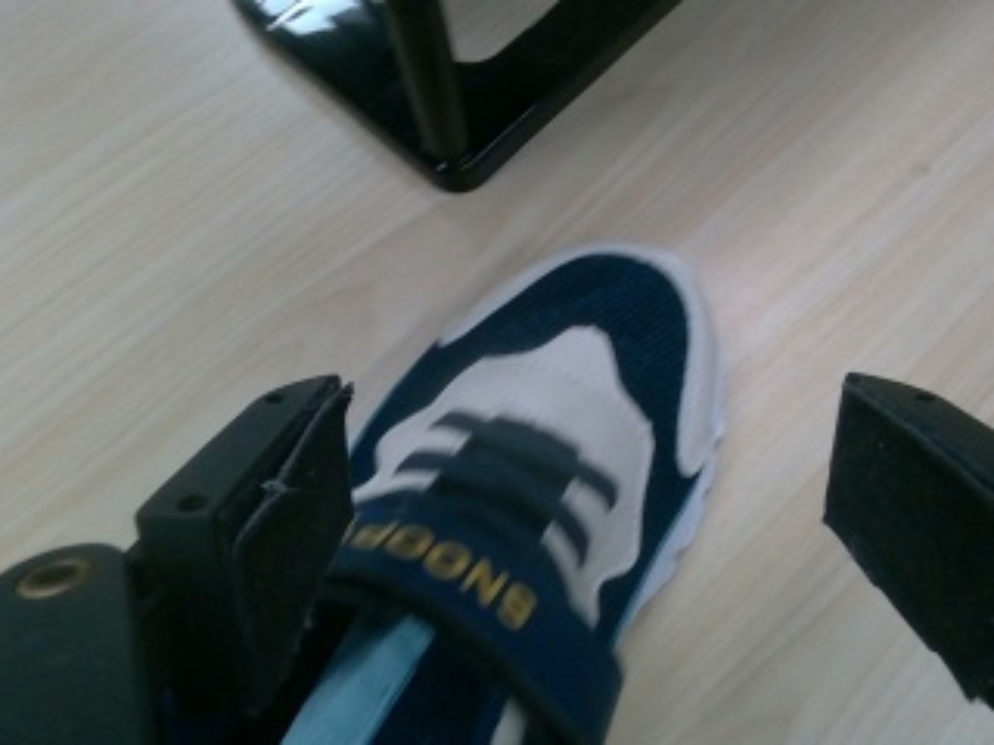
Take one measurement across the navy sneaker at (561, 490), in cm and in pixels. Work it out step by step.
Real size ≈ 10.0 cm
Opposite edges: (379, 410), (686, 546)
Size in pixels = sqrt((686 - 379)^2 + (546 - 410)^2) = 336 px
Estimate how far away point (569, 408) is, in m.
0.19
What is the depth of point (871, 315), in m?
0.22
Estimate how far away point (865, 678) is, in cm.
18.5
